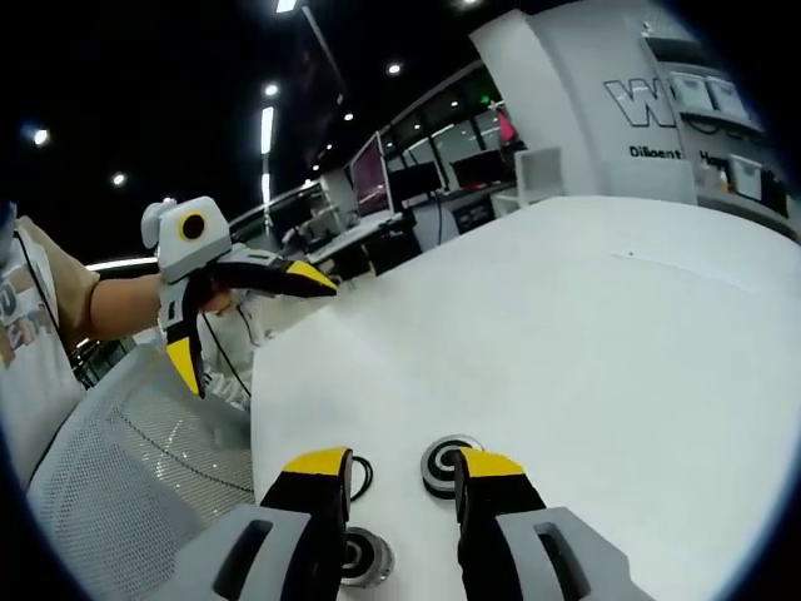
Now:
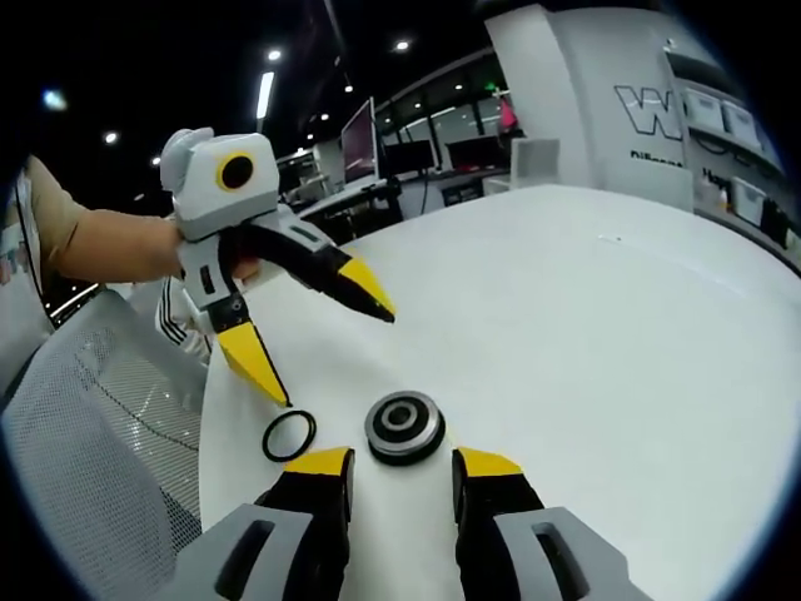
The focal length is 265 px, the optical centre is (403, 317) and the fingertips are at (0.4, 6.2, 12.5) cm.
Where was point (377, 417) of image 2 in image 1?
[431, 458]
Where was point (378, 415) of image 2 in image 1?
[432, 456]
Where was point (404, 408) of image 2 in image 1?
[453, 450]
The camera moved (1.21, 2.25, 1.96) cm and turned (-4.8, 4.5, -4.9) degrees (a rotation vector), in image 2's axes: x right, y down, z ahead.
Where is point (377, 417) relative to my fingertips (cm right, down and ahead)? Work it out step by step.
Same point in image 1: (431, 458)
Lens distortion: too large to triangulate
Depth ≈ 13.9 cm
Right of the camera ≈ -1.5 cm
Down from the camera ≈ 5.5 cm
Offset = (right, down, depth) - fingertips = (-1.5, 5.5, 13.9) - (0.4, 6.2, 12.5) = (-1.9, -0.7, 1.4) cm
Would the fingertips close on that exact spot? maybe
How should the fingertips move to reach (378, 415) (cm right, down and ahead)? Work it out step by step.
Same point in image 1: (432, 456)
Lens distortion: too large to triangulate
Depth ≈ 14.1 cm
Right of the camera ≈ -1.4 cm
Down from the camera ≈ 5.4 cm
Offset = (right, down, depth) - fingertips = (-1.4, 5.4, 14.1) - (0.4, 6.2, 12.5) = (-1.8, -0.8, 1.6) cm
Would the fingertips close on that exact spot? no
